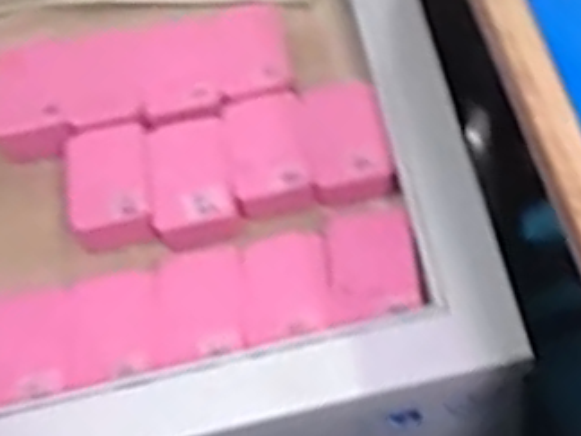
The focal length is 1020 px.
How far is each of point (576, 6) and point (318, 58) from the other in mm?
237

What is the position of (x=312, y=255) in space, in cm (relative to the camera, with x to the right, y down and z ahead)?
(1.2, 2.0, 54.0)

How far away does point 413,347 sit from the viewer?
487 millimetres

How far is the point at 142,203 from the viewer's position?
57.6 centimetres

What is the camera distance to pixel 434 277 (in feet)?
1.667

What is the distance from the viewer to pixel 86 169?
593mm

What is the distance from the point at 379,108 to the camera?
0.572m

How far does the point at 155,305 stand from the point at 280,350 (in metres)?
0.083

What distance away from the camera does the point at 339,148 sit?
1.912 ft

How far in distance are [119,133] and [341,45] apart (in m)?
0.153

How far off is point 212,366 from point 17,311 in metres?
0.119

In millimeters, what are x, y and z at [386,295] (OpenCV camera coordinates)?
(50, 40, 524)

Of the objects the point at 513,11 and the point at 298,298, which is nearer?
the point at 513,11

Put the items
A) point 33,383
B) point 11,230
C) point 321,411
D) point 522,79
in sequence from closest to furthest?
point 522,79 → point 321,411 → point 33,383 → point 11,230

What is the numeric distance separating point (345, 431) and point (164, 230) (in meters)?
0.153

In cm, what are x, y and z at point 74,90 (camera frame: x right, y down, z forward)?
(-12.7, -7.6, 62.2)

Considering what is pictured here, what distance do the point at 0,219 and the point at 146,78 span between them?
0.390 feet

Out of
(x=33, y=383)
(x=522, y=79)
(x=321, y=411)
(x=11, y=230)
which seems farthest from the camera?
(x=11, y=230)

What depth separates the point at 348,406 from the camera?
18.98 inches

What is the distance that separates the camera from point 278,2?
26.49 inches

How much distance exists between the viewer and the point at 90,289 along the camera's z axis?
55.1cm

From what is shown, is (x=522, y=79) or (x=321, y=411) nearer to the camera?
(x=522, y=79)

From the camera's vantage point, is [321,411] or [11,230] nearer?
[321,411]
